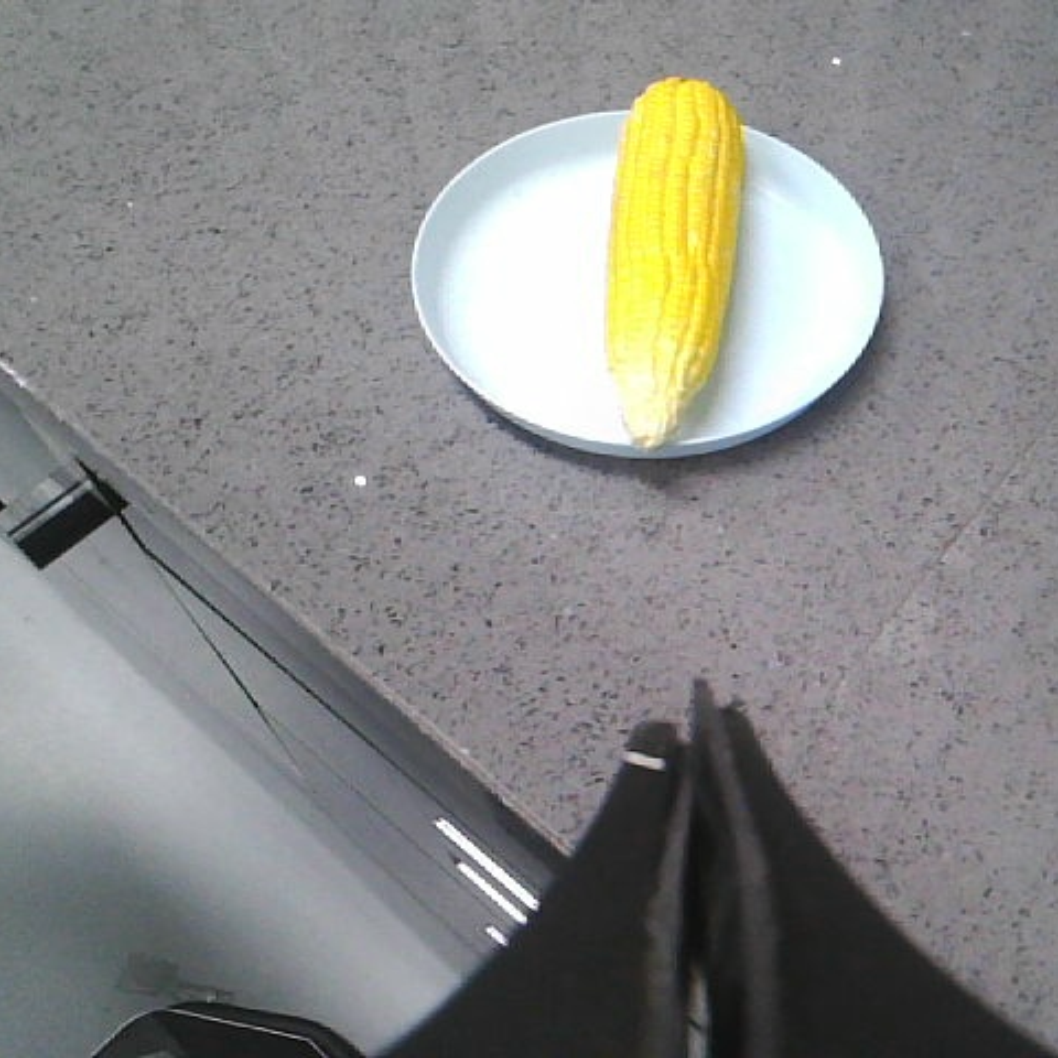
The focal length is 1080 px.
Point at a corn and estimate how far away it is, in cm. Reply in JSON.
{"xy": [675, 210], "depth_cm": 39.8}
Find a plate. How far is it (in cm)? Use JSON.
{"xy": [510, 247], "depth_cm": 45.0}
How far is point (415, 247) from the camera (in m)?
0.423
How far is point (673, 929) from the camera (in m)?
0.076
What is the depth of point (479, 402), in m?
0.408
